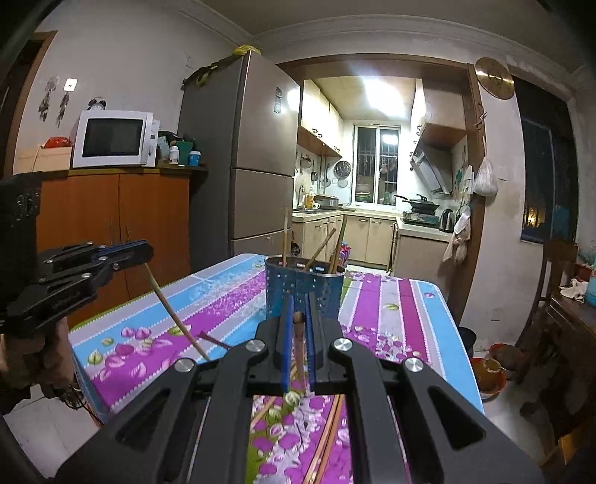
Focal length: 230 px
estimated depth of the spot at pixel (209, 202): 1131 millimetres
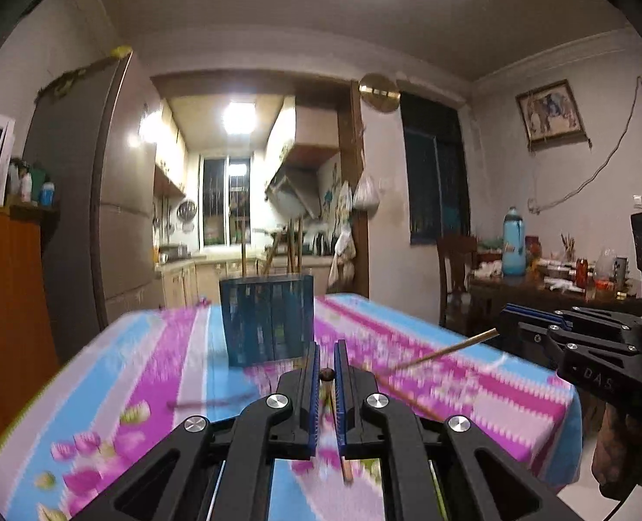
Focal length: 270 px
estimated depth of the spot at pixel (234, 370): 371 millimetres
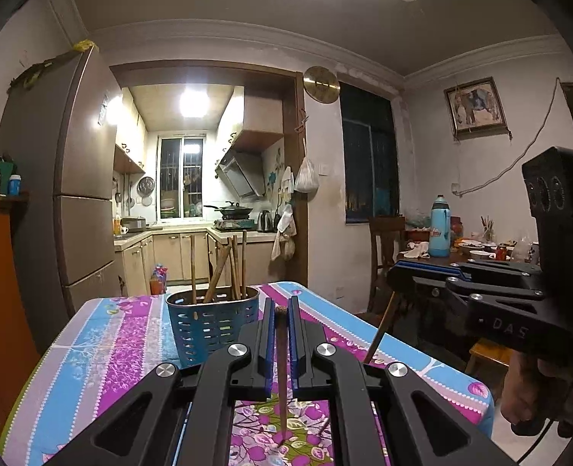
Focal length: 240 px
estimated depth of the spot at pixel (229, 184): 3445 millimetres
